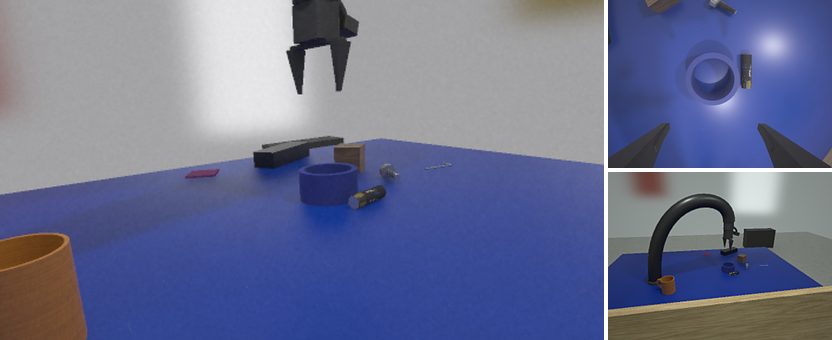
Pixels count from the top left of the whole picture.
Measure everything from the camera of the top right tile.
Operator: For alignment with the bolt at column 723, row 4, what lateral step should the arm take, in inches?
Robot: I'd say 0.7in right.
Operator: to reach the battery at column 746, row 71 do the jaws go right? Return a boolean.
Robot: True
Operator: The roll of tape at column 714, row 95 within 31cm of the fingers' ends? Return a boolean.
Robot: True
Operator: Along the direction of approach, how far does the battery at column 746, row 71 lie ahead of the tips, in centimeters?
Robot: Something like 14.7cm.
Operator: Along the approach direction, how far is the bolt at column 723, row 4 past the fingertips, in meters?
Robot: 0.144m from the fingertips.
